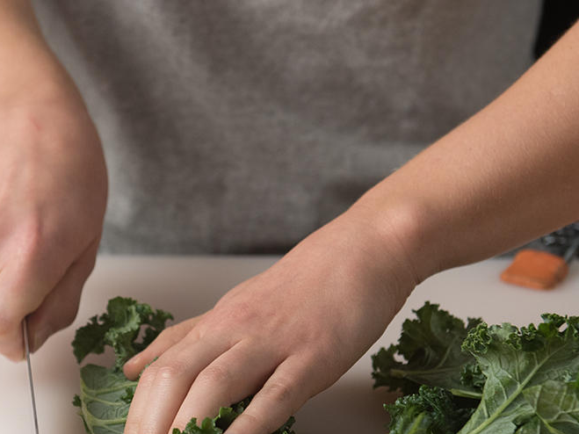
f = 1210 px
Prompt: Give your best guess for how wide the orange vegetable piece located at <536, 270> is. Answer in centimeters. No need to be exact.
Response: 3 cm

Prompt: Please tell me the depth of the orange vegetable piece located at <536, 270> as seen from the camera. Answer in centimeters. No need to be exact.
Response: 92 cm

